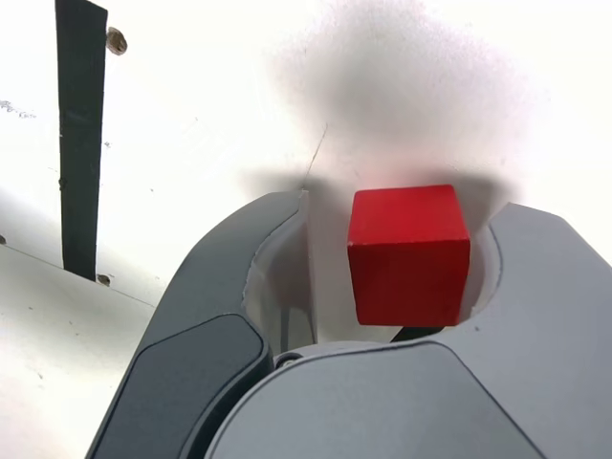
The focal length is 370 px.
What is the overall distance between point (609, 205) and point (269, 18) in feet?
0.485

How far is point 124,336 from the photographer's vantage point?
247 millimetres

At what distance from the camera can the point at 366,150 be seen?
150 mm

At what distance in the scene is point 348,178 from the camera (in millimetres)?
158

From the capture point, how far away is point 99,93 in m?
0.155

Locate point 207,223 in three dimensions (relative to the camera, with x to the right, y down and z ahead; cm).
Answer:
(-4.7, -0.3, 18.3)

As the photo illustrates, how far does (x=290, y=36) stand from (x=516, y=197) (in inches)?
4.26

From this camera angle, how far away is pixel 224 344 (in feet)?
0.230

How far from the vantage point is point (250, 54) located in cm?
13.7

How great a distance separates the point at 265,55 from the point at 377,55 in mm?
40

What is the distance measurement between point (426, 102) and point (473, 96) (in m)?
0.016

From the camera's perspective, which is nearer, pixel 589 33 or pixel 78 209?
pixel 589 33

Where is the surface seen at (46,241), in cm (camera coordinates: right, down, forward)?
(-14.6, 0.7, 21.0)

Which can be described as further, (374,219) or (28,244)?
(28,244)

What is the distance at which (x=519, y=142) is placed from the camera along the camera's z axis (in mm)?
138

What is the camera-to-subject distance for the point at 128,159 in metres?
0.171

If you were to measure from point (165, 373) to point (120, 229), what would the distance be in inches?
5.85

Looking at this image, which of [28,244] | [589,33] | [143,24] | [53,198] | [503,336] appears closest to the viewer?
[503,336]

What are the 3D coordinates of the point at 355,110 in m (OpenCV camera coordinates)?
(0.020, -0.046, 0.142)

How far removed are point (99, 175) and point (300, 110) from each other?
10.4 cm

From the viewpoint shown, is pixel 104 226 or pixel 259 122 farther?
pixel 104 226

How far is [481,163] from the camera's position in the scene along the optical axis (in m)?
0.145

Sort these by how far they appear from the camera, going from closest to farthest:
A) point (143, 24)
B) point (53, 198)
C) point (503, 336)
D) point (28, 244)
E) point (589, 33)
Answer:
point (503, 336) → point (589, 33) → point (143, 24) → point (53, 198) → point (28, 244)
